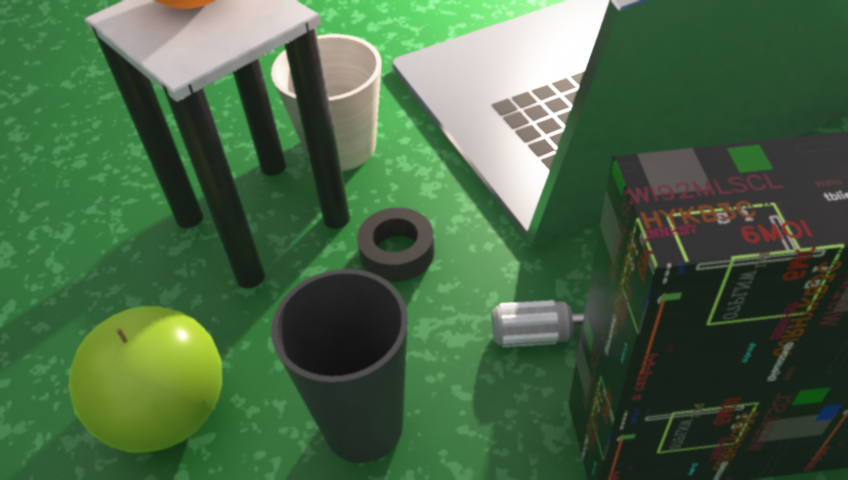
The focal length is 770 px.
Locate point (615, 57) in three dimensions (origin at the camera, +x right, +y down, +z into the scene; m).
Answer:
(0.094, -0.090, 0.378)

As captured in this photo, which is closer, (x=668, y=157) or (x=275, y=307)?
(x=668, y=157)

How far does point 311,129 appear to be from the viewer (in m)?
0.50

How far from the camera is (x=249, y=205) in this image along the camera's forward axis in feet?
1.94

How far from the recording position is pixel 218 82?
0.70 meters

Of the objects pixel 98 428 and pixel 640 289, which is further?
pixel 98 428

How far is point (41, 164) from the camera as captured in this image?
63.5cm

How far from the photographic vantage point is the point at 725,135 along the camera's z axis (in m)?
0.54

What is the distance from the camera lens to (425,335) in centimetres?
50.3

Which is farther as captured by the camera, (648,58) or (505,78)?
(505,78)

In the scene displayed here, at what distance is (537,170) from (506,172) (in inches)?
0.92

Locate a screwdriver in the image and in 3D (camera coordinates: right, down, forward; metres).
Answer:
[533,323], at (0.068, 0.052, 0.476)

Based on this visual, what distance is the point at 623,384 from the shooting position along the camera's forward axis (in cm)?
33.4

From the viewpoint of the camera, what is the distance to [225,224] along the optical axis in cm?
48.7

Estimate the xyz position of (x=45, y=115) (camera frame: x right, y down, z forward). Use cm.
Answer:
(-33.3, -11.0, 67.7)

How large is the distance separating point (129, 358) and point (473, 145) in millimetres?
307

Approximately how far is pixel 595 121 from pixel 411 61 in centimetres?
29.2

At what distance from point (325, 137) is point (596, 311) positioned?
0.23 metres
